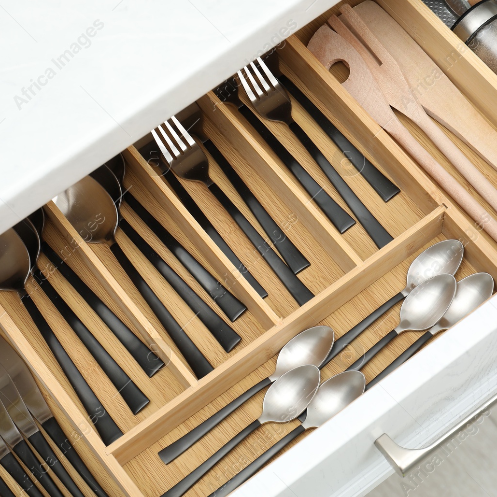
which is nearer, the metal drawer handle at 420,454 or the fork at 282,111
The metal drawer handle is nearer the lens.
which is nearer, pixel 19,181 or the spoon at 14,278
Pixel 19,181 is nearer the lens.
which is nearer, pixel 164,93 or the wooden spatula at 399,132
Pixel 164,93 is nearer the lens.
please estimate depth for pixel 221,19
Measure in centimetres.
About 56.2 cm.
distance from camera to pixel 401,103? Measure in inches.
I'd say 28.3 in.
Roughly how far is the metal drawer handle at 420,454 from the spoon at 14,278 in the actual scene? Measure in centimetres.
That's roughly 34.0 cm.
